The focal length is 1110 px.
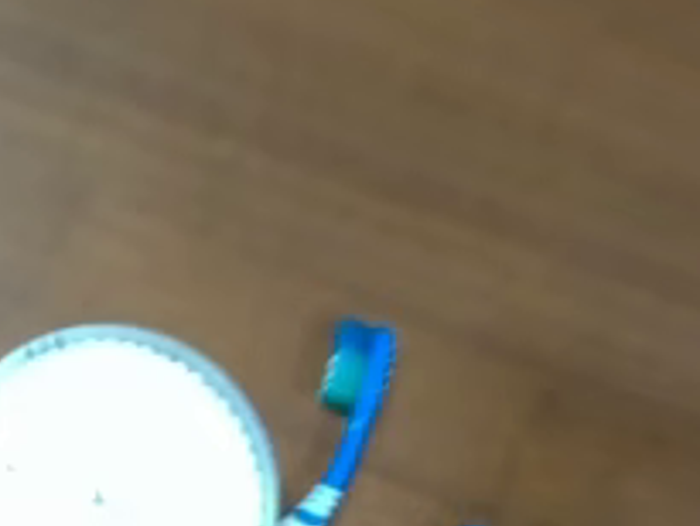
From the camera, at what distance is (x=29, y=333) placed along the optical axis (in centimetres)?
34.2

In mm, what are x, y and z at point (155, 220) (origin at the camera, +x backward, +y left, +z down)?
(-367, 66, -14)

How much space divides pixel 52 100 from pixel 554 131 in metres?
0.181

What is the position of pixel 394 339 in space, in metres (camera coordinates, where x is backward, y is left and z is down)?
(-0.376, -0.013, 0.025)

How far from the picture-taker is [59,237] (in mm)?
355

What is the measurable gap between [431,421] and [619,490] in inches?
2.56

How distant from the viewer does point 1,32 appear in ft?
1.224

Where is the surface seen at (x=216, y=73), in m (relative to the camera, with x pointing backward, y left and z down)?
(-0.391, 0.048, -0.067)

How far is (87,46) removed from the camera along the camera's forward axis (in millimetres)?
381

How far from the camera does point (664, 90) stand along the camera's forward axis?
17.33 inches

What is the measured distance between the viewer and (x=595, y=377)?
39.2 cm

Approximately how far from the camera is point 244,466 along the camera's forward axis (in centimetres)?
27.1

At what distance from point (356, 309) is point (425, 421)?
0.139ft

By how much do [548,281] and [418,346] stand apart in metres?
0.054

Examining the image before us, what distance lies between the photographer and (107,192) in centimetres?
36.5

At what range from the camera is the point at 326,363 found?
36.7cm

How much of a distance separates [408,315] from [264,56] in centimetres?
10.6
